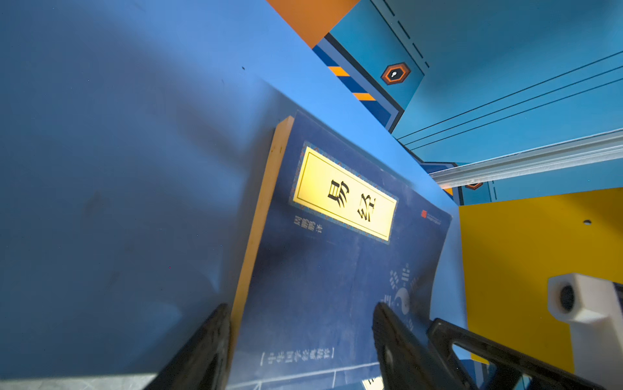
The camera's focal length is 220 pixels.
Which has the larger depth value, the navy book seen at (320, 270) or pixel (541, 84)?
pixel (541, 84)
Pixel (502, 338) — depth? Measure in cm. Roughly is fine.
roughly 27 cm
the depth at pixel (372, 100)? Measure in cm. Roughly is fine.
roughly 44 cm
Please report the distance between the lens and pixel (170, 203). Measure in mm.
roughly 94 mm
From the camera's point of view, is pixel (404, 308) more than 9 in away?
no
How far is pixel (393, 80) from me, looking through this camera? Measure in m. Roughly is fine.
roughly 0.39 m
